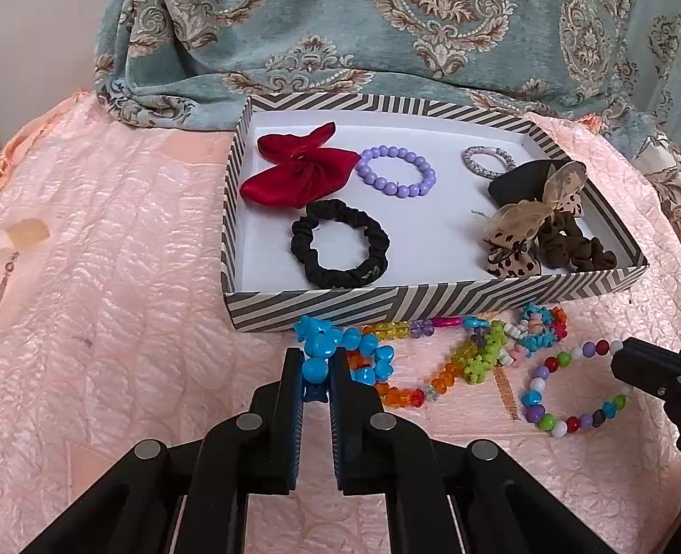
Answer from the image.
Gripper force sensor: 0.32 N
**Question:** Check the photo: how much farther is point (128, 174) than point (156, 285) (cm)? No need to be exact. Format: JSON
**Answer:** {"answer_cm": 5}

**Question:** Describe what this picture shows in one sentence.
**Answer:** A black gripper is holding some blue beads in front of a striped box of hair accessories and a bracelet, with more colorful beaded jewelry lying on a pink quilted cover.

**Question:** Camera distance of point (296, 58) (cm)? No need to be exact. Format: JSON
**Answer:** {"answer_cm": 34}

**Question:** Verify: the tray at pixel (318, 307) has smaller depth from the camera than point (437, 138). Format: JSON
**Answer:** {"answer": true}

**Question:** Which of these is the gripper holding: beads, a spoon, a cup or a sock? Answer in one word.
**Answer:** Beads

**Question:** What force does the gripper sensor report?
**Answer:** The gripper sensor reports a force of 0.32 N.

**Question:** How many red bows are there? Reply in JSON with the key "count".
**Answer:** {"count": 1}

